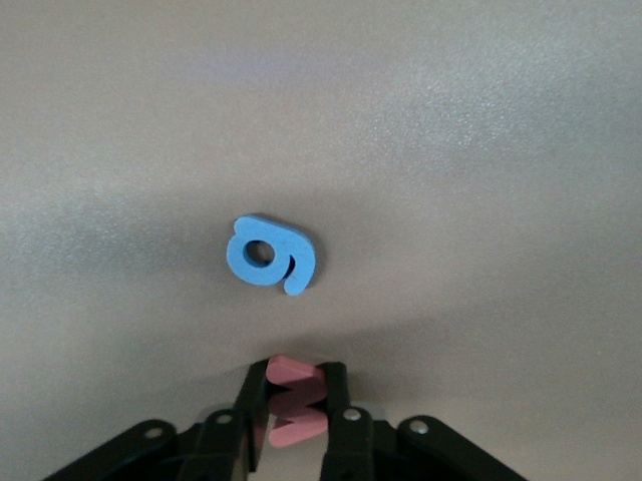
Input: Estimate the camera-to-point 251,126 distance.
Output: Estimated at 5.6 in.
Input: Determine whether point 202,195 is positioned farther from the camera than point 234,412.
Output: yes
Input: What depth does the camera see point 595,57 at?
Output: Close to 5.4 in.
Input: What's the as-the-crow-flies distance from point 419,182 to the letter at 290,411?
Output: Roughly 3.9 in in a straight line.
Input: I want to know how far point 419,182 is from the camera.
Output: I'd estimate 5.7 in.
